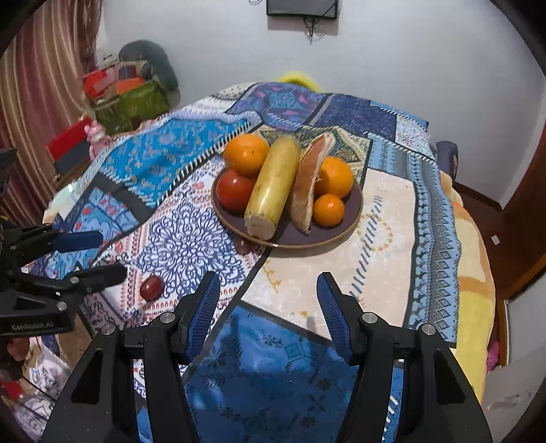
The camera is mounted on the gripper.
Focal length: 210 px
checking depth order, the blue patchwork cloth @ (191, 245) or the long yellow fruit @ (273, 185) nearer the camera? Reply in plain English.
The nearer to the camera, of the blue patchwork cloth @ (191, 245) and the long yellow fruit @ (273, 185), is the long yellow fruit.
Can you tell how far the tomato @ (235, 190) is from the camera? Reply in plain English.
The tomato @ (235, 190) is at a depth of 22.2 centimetres.
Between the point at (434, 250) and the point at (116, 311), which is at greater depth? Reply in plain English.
Measured from the camera, the farther of the point at (434, 250) and the point at (116, 311) is the point at (434, 250).
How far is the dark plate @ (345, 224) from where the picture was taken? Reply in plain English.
The range from the camera to the dark plate @ (345, 224) is 22.4 centimetres.
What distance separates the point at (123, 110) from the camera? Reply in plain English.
In this image, the depth of the point at (123, 110) is roughly 100.3 centimetres.
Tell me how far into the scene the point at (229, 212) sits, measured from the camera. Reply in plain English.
The picture puts the point at (229, 212) at a depth of 24.0 centimetres.
